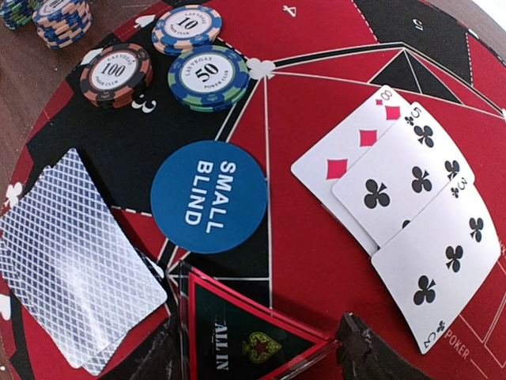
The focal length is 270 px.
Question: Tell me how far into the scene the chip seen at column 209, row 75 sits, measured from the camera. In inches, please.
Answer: Roughly 4.8 inches.

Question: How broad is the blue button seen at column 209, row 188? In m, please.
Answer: Roughly 0.049 meters.

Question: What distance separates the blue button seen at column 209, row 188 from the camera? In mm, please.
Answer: Roughly 109 millimeters.

